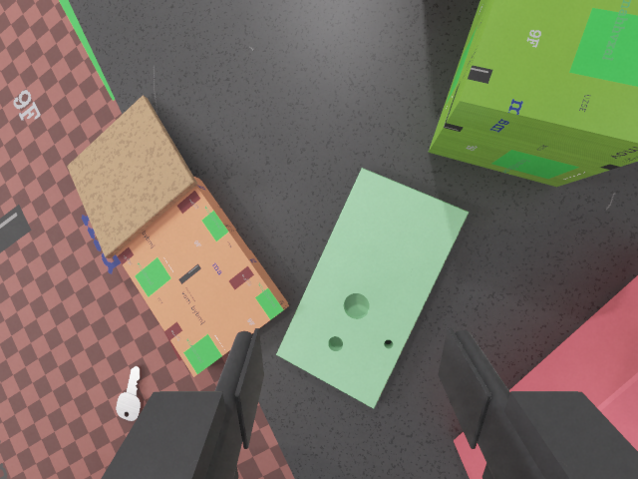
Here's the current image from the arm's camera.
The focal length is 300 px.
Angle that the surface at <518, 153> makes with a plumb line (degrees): 0°
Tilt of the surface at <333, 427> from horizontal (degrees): 0°
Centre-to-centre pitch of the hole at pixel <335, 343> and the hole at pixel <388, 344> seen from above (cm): 3.2 cm
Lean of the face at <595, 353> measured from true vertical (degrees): 0°
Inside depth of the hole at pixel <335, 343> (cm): 0.6 cm
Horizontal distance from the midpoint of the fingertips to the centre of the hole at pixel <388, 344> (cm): 2.7 cm
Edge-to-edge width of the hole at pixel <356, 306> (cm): 1.6 cm
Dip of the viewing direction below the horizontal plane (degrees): 80°
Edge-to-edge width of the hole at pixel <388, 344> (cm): 0.5 cm
